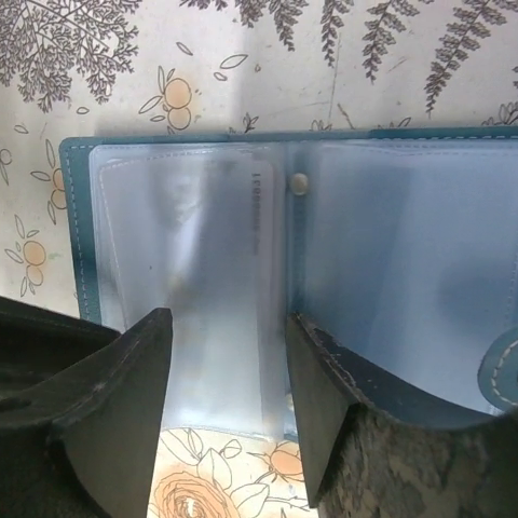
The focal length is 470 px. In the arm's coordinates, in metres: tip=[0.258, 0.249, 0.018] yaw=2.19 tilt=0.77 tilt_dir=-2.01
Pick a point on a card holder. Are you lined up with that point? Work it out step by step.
Card holder: pixel (426, 236)
Where the gripper would land if lowered vertically: (234, 317)
Gap right in the picture: about 0.057 m
Gap up in the picture: about 0.030 m
Picture right, in the arm's axes = (cos(yaw), sin(yaw)) = (cos(2.19), sin(2.19)) = (-0.580, 0.814)
Picture up, in the arm's axes = (-sin(yaw), cos(yaw)) = (-0.814, -0.580)
Move = gap right * picture right + gap up * picture up = 0.057 * (-0.580, 0.814) + 0.030 * (-0.814, -0.580) = (-0.057, 0.029) m
Goal = tip + move = (0.258, 0.249) + (-0.057, 0.029) = (0.201, 0.278) m
Length of the move = sqrt((-0.057)^2 + 0.029^2) = 0.064 m
Lined up (within 0.02 m)? 0.064 >= 0.02, so no
